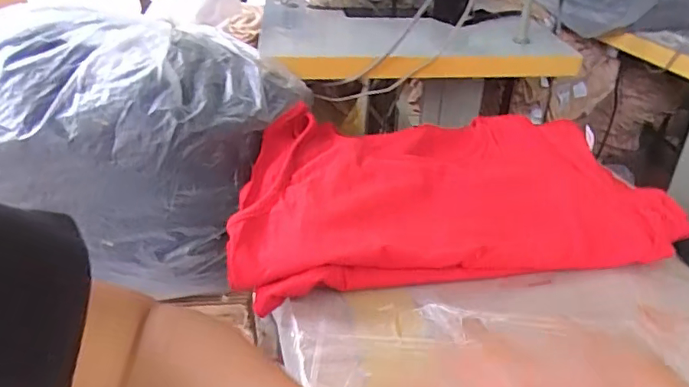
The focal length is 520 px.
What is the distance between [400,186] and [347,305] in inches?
8.05

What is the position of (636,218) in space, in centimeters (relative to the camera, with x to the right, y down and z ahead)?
(33.7, 2.9, 56.8)

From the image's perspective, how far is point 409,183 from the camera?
0.664 meters

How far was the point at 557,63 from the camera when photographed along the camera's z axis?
0.821m

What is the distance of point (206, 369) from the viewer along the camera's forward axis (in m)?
0.253

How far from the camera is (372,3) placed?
0.992 m

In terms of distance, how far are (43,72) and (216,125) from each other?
0.705ft

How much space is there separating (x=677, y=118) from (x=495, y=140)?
1.404 meters

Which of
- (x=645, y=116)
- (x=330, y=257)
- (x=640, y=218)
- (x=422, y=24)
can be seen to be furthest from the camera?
(x=645, y=116)

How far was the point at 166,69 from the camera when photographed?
2.276ft

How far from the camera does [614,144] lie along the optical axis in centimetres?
140.2

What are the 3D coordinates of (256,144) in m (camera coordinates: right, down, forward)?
(-0.115, -0.065, 0.700)

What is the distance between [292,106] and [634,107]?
101.8cm

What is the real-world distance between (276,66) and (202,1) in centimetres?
18.9

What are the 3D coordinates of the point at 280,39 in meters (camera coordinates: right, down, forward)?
(-0.140, -0.343, 1.170)

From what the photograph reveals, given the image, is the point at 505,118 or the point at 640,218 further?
the point at 505,118

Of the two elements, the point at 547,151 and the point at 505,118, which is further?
the point at 505,118

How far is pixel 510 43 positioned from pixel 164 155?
0.624 metres

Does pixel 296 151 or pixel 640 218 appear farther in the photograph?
pixel 296 151

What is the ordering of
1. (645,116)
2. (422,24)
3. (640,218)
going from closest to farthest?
(640,218)
(422,24)
(645,116)

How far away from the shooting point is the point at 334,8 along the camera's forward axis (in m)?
1.004

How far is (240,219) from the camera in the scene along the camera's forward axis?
0.543 m

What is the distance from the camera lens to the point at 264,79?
76.0 centimetres
